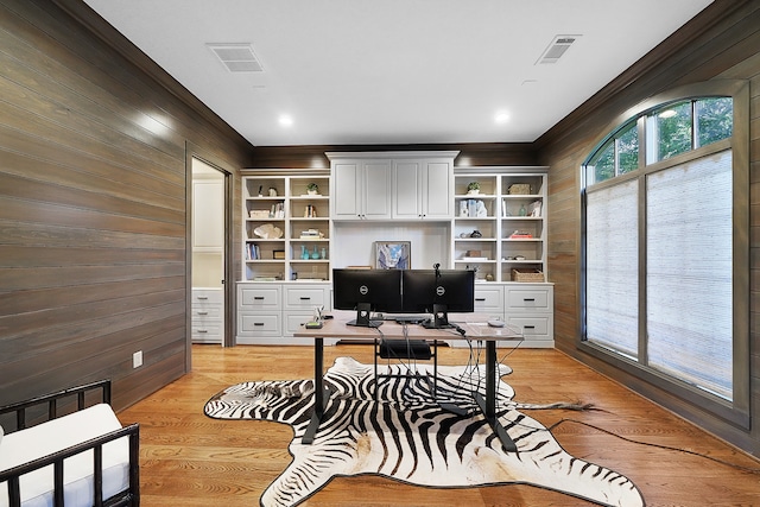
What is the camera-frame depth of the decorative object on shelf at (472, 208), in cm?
453.5
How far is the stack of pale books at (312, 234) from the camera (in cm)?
461.7
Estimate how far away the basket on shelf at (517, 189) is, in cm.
452.3
